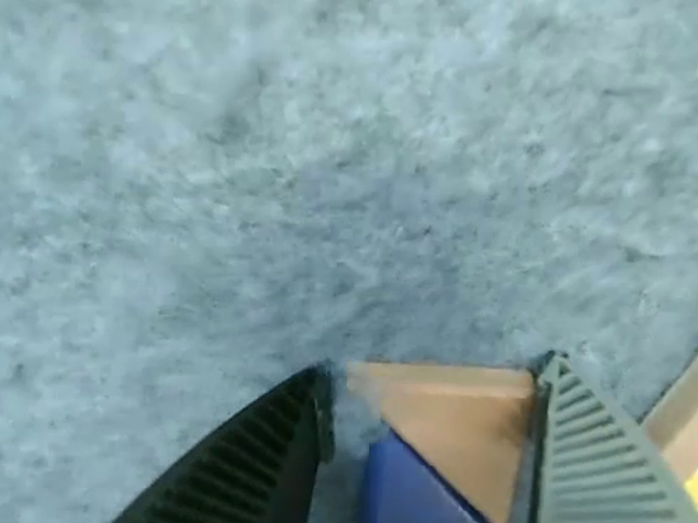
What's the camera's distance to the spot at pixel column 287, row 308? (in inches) The depth is 4.3 inches.
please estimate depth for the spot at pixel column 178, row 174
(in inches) Roughly 4.0 inches.
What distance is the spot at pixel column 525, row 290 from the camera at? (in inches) 4.2 inches from the camera.
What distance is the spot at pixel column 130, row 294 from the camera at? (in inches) Roughly 4.3 inches.
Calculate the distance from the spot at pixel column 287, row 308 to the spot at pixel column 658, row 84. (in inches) 2.7 inches
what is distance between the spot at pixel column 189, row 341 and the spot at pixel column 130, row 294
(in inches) About 0.5 inches.
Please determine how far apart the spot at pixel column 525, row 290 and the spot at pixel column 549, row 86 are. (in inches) roughly 1.3 inches
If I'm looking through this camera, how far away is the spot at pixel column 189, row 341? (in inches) Looks like 4.4 inches.
